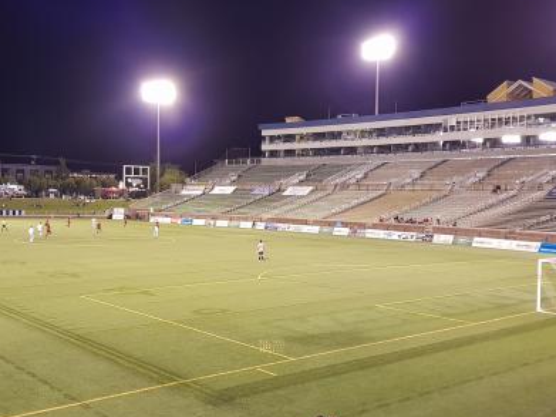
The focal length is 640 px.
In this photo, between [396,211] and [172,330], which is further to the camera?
[396,211]

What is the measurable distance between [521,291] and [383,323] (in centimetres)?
1150

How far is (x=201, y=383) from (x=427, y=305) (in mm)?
13806

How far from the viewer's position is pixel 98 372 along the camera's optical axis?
15.3 meters

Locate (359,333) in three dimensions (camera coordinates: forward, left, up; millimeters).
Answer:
(20521, -2561, -3988)

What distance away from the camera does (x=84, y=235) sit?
61.5 meters

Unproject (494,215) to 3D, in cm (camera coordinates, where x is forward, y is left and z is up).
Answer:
(6361, -2078, -71)

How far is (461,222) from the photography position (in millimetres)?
63519

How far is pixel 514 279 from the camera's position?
3488 centimetres

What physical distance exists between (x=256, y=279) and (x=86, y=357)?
1635cm

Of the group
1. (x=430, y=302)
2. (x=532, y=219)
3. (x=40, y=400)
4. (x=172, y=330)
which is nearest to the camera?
(x=40, y=400)

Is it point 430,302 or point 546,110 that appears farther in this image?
point 546,110

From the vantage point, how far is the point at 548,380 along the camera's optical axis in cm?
1592

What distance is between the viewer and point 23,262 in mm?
36884

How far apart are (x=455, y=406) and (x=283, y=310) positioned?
35.5 feet

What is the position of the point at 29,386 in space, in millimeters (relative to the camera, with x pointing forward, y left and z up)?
(13941, 5628, -4030)

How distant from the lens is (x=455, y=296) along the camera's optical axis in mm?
28446

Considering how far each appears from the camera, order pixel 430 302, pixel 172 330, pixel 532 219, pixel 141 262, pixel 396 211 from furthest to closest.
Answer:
1. pixel 396 211
2. pixel 532 219
3. pixel 141 262
4. pixel 430 302
5. pixel 172 330

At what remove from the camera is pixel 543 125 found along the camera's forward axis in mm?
83284

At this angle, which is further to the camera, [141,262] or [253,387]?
[141,262]

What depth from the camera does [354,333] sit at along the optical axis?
20.5 metres

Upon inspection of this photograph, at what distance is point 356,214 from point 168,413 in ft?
213

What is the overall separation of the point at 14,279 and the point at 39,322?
10410 millimetres
